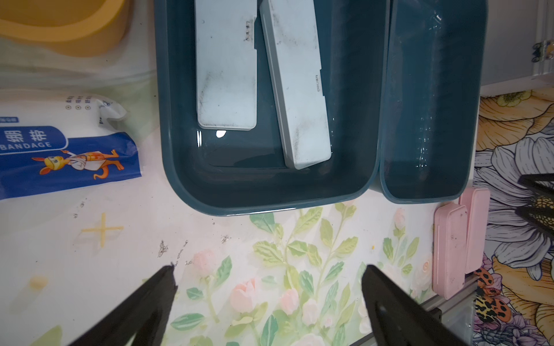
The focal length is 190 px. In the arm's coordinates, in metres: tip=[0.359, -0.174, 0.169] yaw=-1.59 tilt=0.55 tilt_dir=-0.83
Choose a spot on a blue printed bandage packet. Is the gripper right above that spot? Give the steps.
Blue printed bandage packet: pixel (65, 150)
Where the gripper would land: (232, 219)
Gap right in the picture: about -0.124 m
Gap up in the picture: about 0.057 m
Picture right, in the arm's axes = (cos(yaw), sin(yaw)) = (cos(-1.59), sin(-1.59)) = (-0.019, -1.000)
Picture up, in the arm's axes = (-sin(yaw), cos(yaw)) = (1.000, -0.019)
Move = gap right * picture right + gap up * picture up = -0.124 * (-0.019, -1.000) + 0.057 * (1.000, -0.019) = (0.059, 0.123) m
Target = tip + move = (0.359, -0.174) + (0.059, 0.123) = (0.418, -0.051) m
Length of the move = sqrt(0.059^2 + 0.123^2) = 0.136 m
Lined up (within 0.02 m)? 0.136 >= 0.02, so no
